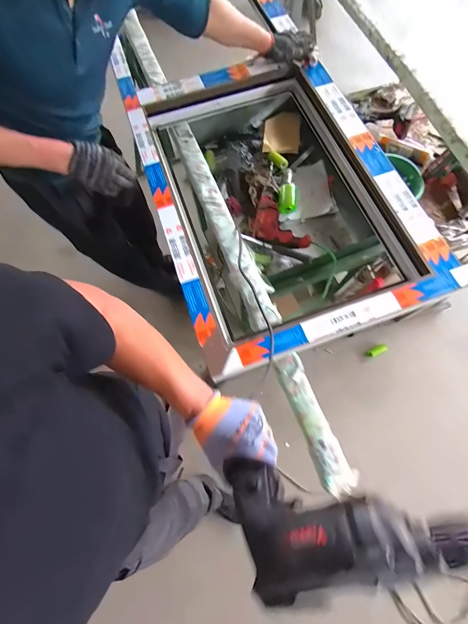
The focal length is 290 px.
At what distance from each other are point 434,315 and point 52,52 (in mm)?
1830

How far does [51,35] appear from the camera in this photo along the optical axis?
476 millimetres

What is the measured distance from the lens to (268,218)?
931 mm

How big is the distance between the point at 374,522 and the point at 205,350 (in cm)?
43.4

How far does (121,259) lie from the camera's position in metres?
1.479

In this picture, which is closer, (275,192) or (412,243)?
(412,243)

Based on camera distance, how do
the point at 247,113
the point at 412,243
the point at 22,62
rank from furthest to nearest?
1. the point at 247,113
2. the point at 412,243
3. the point at 22,62

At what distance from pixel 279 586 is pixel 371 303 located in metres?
0.546

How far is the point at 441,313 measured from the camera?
1.563 metres

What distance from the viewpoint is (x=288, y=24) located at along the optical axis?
997 mm

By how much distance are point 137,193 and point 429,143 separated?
124.2 centimetres

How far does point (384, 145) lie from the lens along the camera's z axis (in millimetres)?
1163

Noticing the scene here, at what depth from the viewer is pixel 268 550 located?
276 mm

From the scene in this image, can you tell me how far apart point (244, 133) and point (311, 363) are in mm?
1191

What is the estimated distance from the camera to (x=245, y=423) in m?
0.367

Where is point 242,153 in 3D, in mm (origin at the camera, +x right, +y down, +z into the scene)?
(31, -607, 1100)

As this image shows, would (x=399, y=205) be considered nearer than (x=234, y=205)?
Yes

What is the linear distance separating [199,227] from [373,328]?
3.763 ft

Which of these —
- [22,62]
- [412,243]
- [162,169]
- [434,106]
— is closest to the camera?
[22,62]

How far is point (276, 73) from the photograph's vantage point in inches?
37.33

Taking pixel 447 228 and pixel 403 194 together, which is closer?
pixel 403 194

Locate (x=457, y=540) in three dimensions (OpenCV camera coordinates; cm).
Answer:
(18.1, 18.4, 23.2)

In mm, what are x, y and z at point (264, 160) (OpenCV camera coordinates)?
(116, -576, 1091)
